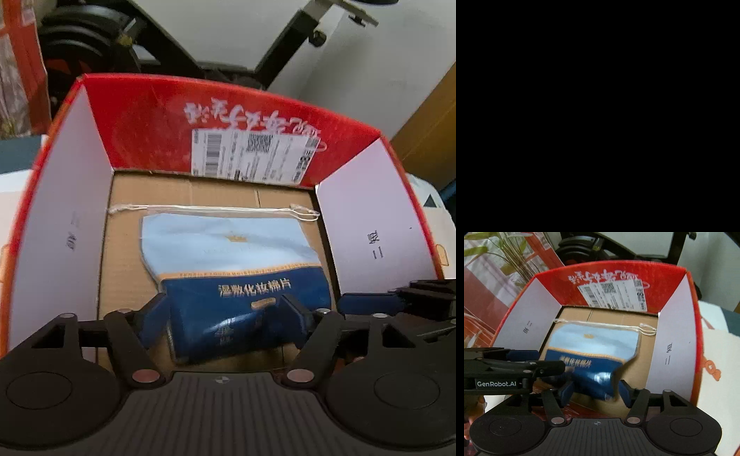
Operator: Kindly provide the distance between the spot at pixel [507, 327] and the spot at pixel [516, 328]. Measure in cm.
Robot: around 2.1 cm
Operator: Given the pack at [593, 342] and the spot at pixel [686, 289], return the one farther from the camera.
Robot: the pack at [593, 342]
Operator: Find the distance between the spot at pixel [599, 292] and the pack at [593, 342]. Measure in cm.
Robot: around 10.2 cm
